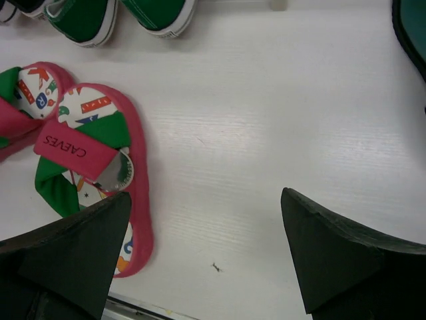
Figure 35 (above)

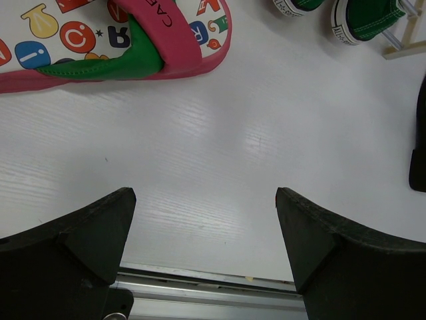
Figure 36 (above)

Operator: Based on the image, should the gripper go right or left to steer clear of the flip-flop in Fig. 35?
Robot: right
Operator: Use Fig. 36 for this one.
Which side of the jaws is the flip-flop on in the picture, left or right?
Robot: left
